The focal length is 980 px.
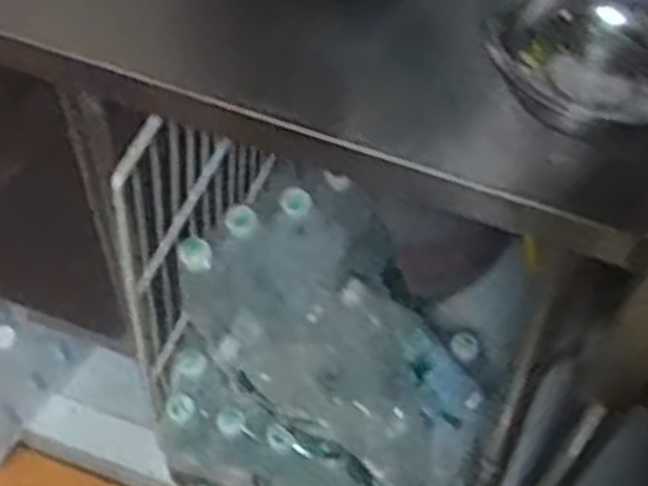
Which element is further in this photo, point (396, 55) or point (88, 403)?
point (88, 403)

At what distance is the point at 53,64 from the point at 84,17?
187mm

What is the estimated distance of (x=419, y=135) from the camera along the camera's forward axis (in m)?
0.683

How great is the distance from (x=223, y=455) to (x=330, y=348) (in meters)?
0.275

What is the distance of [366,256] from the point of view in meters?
1.173

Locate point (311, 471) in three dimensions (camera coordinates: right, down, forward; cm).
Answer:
(-1.6, 27.6, 117.8)

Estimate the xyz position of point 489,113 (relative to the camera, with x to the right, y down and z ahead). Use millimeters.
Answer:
(112, -88, 663)

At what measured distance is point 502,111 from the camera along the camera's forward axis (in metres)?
0.658

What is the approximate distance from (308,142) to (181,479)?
760mm

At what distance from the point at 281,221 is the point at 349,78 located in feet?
1.290

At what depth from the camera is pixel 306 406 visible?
3.330ft

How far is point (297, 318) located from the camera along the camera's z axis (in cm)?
101.7

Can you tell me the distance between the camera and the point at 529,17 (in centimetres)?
68.0

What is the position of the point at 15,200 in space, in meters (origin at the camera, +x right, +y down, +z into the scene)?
(-0.419, -0.057, 1.337)

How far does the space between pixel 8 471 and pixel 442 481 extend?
68.2 centimetres

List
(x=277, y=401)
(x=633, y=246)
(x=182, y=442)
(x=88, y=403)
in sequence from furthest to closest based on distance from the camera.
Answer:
(x=88, y=403) > (x=182, y=442) > (x=277, y=401) > (x=633, y=246)

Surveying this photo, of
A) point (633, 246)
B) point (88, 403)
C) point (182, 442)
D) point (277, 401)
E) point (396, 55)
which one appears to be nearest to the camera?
point (633, 246)

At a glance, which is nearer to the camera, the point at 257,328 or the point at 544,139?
the point at 544,139

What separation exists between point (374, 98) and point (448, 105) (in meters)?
0.056

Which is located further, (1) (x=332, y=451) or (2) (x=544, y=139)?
(1) (x=332, y=451)

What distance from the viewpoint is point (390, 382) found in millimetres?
1101

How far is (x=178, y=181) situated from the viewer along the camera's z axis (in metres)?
1.038

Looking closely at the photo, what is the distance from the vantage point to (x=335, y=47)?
2.347 feet
